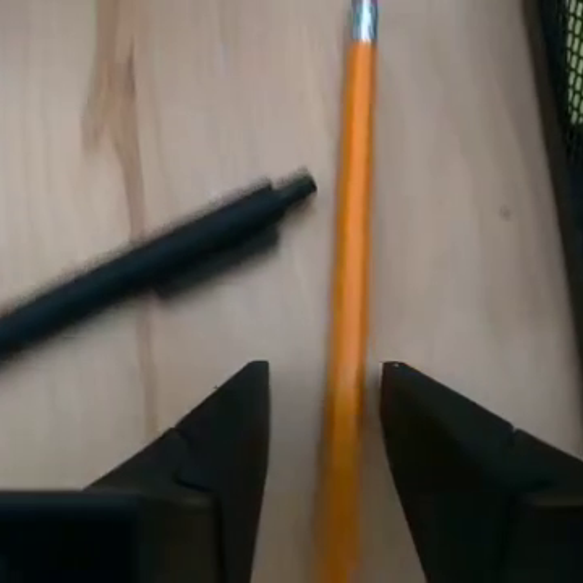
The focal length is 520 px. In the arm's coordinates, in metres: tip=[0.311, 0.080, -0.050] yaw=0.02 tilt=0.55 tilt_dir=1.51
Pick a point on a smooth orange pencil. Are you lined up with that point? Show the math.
Smooth orange pencil: at (348, 277)
Where the gripper would land: (320, 381)
Gap right in the image ~ 0.005 m
Gap up in the image ~ 0.021 m
Image right, in the arm's axes = (cos(yaw), sin(yaw)) = (cos(0.02), sin(0.02)) = (1.000, 0.020)
Image up, in the arm's axes = (-sin(yaw), cos(yaw)) = (-0.020, 1.000)
Move = gap right * image right + gap up * image up = 0.005 * (1.000, 0.020) + 0.021 * (-0.020, 1.000) = (0.005, 0.021) m
New position = tip + move = (0.311, 0.080) + (0.005, 0.021) = (0.316, 0.101) m
Length of the move = sqrt(0.005**2 + 0.021**2) = 0.022 m
Lined up (within 0.02 m)? 0.022 >= 0.02, so no
